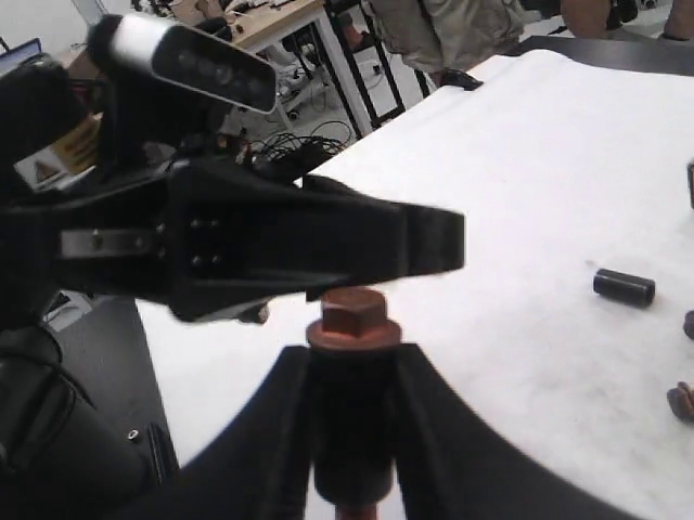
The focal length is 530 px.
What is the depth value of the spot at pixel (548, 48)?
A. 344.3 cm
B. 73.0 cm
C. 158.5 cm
B
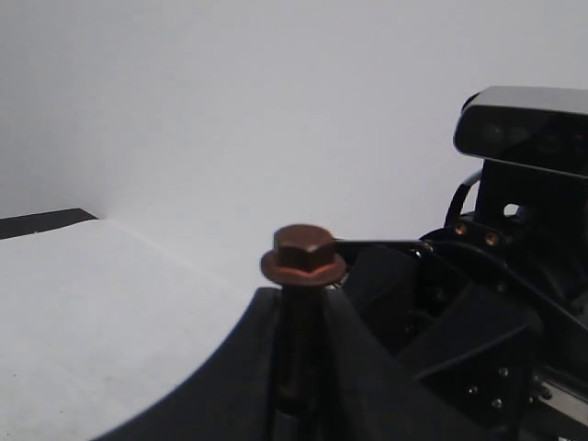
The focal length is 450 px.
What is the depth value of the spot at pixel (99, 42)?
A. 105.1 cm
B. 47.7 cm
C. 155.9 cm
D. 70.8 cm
D
